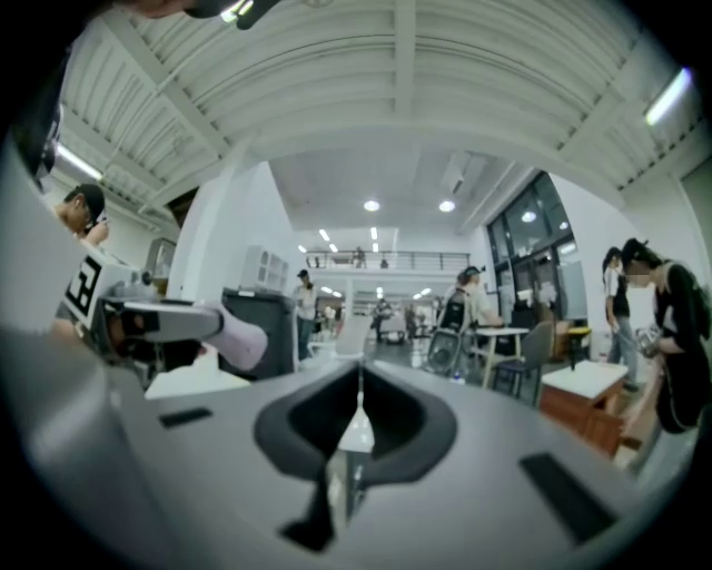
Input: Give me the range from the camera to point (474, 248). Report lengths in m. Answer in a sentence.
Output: The camera is 6.17 m from point (474, 248).
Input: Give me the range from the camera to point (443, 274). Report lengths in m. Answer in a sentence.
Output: The camera is 6.35 m from point (443, 274).
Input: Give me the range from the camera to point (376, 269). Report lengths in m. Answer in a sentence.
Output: The camera is 6.72 m from point (376, 269).
